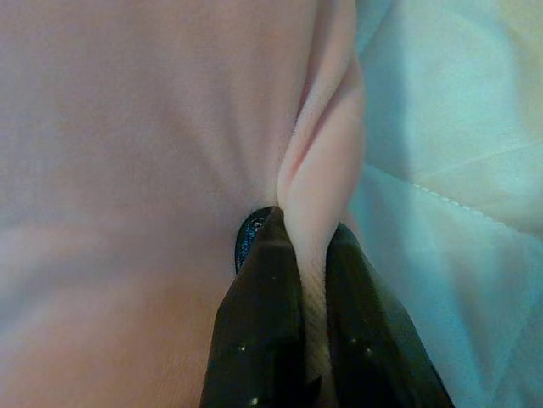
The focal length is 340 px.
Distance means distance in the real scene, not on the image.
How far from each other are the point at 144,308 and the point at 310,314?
0.155ft

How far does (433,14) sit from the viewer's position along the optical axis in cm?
11.4

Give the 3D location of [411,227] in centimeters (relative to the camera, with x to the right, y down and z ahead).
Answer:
(4.5, 0.8, 11.1)

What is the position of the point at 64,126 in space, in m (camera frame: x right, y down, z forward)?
(-0.048, -0.018, 0.078)

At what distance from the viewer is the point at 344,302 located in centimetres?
6.2

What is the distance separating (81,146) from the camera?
0.08m

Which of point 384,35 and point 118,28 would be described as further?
point 384,35

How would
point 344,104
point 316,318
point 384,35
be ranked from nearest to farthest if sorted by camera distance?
point 316,318, point 344,104, point 384,35

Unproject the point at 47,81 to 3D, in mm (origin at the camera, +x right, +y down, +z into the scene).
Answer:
(-49, -27, 74)

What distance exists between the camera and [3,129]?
7.6 cm

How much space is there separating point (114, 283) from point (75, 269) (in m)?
0.01

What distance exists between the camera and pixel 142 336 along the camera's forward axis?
0.09 meters

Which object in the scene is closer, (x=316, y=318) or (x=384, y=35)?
(x=316, y=318)

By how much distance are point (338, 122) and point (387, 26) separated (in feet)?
0.18

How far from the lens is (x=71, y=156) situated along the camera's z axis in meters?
0.08

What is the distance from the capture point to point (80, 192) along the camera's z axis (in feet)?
0.28

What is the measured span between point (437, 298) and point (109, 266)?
0.313 feet

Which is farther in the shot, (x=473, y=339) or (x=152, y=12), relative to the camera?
(x=473, y=339)

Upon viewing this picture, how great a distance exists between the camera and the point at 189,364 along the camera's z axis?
8.4 cm

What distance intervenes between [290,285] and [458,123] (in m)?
0.09

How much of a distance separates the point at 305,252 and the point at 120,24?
6.3cm

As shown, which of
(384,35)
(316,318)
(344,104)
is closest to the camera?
(316,318)

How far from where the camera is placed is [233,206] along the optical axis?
0.313 feet
